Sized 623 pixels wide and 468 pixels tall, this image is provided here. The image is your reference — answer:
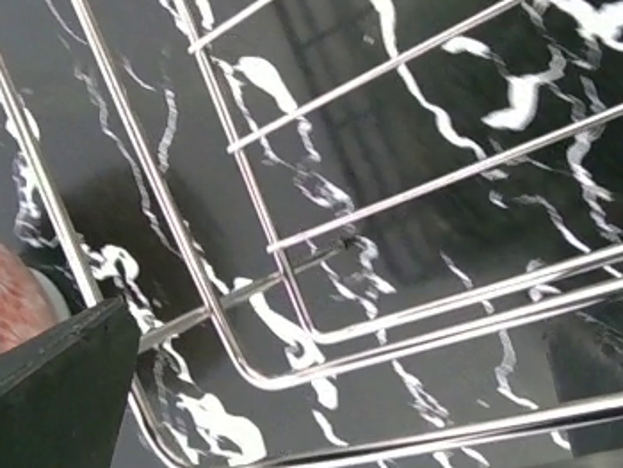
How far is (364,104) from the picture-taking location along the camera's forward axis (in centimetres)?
19.8

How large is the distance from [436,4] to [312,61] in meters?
0.042

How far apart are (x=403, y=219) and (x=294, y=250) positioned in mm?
41

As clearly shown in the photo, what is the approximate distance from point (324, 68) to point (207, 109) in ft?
0.156

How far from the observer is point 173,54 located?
0.232 meters

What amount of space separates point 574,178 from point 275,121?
91 mm

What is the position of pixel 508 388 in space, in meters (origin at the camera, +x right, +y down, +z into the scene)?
(0.056, 0.044, 0.193)

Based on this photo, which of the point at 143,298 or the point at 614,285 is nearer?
the point at 614,285

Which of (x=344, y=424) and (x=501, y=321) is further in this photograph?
(x=344, y=424)

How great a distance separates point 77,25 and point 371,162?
127 millimetres

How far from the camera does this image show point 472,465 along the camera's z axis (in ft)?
0.672

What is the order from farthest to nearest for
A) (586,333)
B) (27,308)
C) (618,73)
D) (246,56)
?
(27,308) > (246,56) > (618,73) > (586,333)

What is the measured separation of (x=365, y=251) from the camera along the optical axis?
20.9 cm

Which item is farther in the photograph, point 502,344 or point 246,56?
point 246,56

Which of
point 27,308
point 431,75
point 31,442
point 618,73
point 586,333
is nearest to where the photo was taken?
point 31,442

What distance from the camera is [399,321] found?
8.15 inches

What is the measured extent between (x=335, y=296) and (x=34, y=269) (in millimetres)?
150

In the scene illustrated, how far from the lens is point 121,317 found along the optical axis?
0.139m

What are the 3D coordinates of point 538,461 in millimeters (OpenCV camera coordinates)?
(64, 64, 192)

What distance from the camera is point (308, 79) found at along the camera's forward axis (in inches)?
8.11

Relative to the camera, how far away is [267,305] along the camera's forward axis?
0.235 m

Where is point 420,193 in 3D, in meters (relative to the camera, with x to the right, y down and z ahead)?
(0.031, -0.012, 0.193)

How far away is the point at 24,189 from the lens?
0.962 ft
